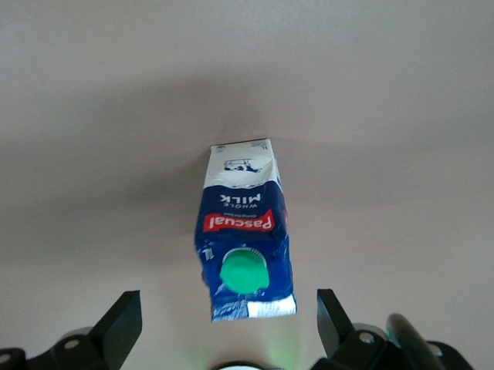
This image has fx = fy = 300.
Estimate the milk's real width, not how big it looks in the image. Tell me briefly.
Approximately 7.2 cm.

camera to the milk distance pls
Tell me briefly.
Roughly 23.0 cm.

